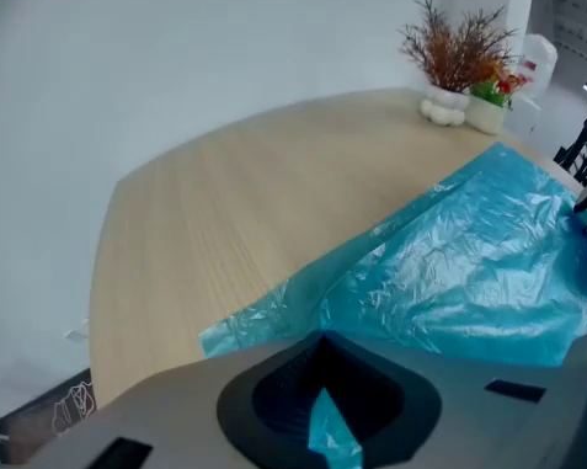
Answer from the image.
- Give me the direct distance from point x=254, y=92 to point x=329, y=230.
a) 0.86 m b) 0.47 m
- b) 0.47 m
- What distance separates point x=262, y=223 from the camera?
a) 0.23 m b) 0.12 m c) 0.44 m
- a) 0.23 m
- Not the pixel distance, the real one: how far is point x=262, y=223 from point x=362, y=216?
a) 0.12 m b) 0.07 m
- a) 0.12 m
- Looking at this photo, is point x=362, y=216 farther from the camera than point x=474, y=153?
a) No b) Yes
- a) No
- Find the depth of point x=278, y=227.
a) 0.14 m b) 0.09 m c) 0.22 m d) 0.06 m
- c) 0.22 m
